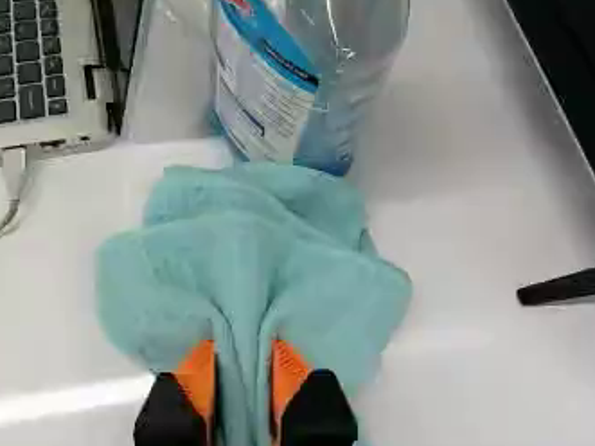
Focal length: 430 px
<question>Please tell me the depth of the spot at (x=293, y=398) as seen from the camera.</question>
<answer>127 mm</answer>
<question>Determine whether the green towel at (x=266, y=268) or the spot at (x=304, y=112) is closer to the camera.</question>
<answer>the green towel at (x=266, y=268)</answer>
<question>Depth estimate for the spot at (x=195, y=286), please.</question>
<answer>176 mm</answer>
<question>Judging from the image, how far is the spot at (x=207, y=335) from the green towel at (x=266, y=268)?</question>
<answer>37 mm</answer>
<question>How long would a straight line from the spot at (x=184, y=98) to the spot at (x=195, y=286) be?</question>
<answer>179 mm</answer>
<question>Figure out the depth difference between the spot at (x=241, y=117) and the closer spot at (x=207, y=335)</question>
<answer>78 mm</answer>
